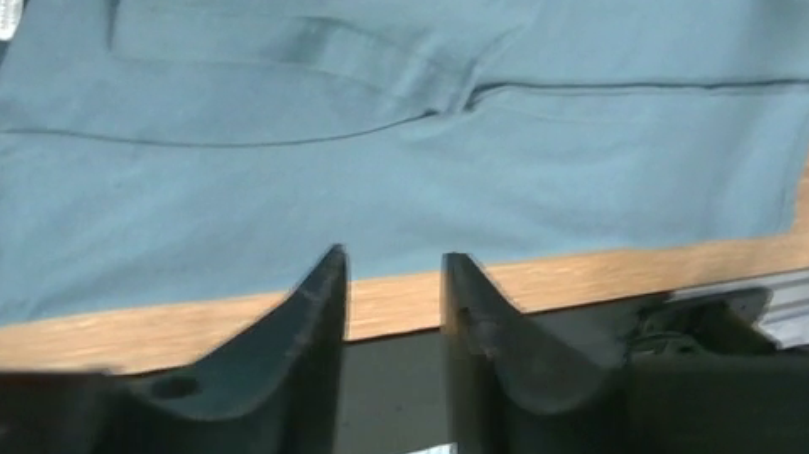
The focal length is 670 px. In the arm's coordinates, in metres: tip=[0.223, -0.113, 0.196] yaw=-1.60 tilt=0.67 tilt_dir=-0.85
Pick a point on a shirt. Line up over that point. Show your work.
Shirt: at (380, 71)
Spot straight below the gripper: (192, 63)
Offset right in the image ≈ 0.093 m
Offset up in the image ≈ -0.017 m
Image right, in the arm's axes = (cos(yaw), sin(yaw)) = (cos(-1.60), sin(-1.60)) = (-0.029, -1.000)
Image up, in the arm's axes = (-sin(yaw), cos(yaw)) = (1.000, -0.029)
Move = offset right × image right + offset up × image up = 0.093 × (-0.029, -1.000) + (-0.017) × (1.000, -0.029) = (-0.020, -0.093) m
New position = tip + move = (0.223, -0.113) + (-0.020, -0.093) = (0.203, -0.206) m
Length of the move = √((-0.020)² + (-0.093)²) = 0.095 m
Lined up before moving (within 0.02 m)? 0.095 ≥ 0.02, so no
